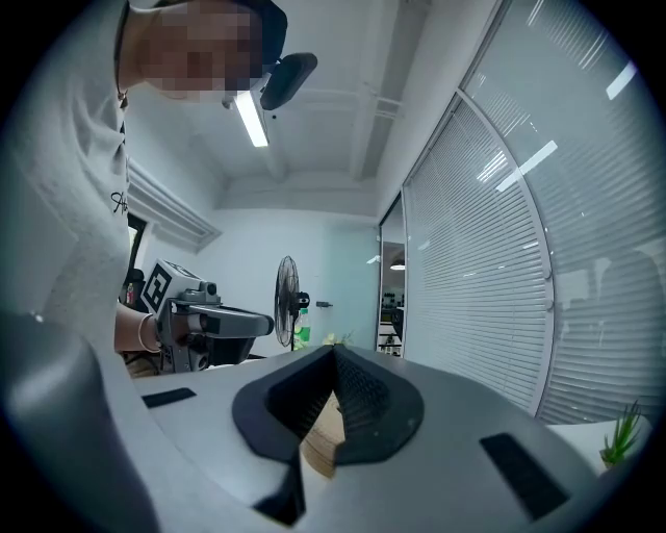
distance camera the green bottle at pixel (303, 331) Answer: 0.56 m or so.
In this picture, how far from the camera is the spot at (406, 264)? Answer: 1.43 m.
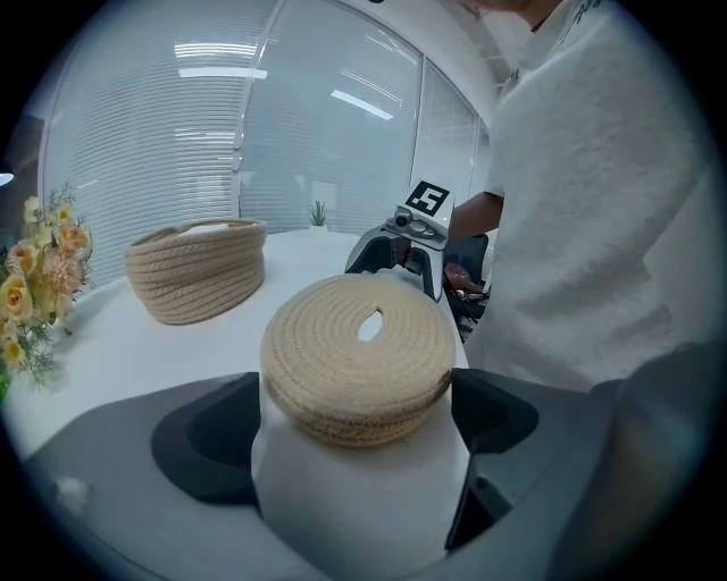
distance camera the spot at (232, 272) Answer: 0.16 m or so.
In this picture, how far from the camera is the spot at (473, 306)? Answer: 1.12 m.
